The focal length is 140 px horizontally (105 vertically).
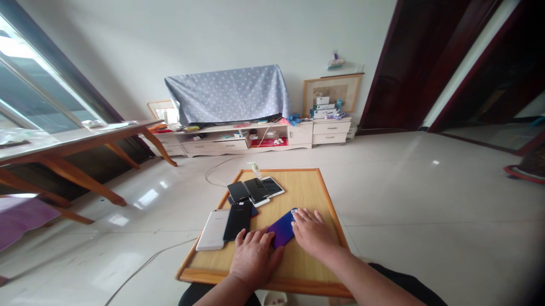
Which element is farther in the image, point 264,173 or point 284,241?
point 264,173

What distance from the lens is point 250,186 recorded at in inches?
25.60

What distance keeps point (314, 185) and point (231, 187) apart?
1.237ft

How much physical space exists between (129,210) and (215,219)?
156.7cm

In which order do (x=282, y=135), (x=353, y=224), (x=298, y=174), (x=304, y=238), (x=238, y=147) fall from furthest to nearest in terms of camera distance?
(x=282, y=135), (x=238, y=147), (x=353, y=224), (x=298, y=174), (x=304, y=238)

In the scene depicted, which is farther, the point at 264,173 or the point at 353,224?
the point at 353,224

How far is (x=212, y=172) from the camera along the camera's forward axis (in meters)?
1.637

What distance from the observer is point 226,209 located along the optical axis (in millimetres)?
514

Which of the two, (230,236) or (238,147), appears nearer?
(230,236)

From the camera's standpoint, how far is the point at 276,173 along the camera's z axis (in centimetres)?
71.8

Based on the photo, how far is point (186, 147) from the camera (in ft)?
6.887

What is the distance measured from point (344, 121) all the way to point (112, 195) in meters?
2.818

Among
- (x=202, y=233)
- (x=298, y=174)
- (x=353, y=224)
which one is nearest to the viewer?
(x=202, y=233)

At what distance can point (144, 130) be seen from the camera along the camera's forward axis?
57.53 inches

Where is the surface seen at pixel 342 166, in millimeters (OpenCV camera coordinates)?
(816, 158, 1613)

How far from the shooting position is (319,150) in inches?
76.93

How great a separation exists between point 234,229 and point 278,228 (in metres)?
0.142

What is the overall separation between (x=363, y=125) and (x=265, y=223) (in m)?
2.491

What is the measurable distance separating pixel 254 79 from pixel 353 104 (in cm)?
141.4

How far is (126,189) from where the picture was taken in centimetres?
150.4

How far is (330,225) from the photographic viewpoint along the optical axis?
0.428 meters

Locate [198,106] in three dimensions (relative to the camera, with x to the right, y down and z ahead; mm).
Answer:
(-990, -877, 1776)

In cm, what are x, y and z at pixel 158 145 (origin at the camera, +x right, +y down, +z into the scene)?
(-138.3, -18.3, 163.6)
